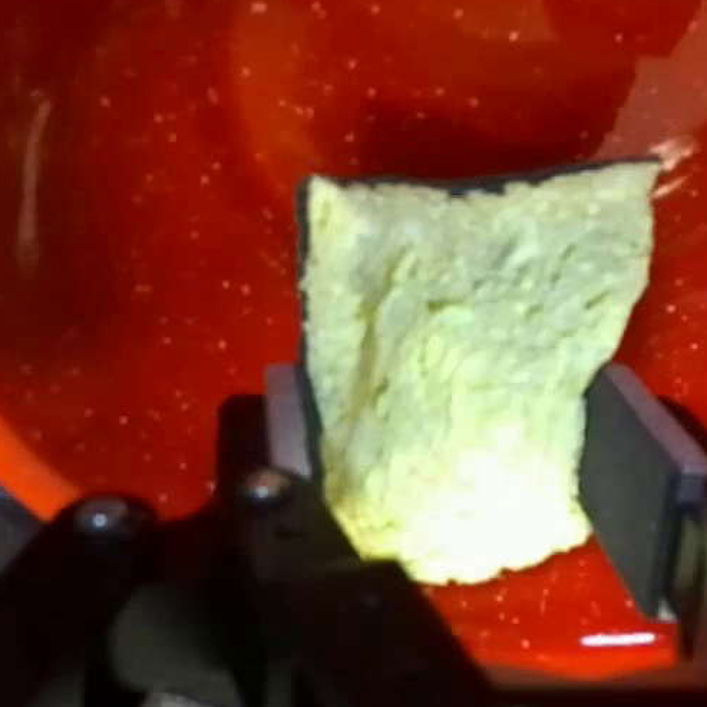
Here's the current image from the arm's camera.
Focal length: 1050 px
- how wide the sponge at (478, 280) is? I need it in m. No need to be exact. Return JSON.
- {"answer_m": 0.05}
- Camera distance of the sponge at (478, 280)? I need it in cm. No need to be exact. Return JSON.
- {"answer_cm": 15}
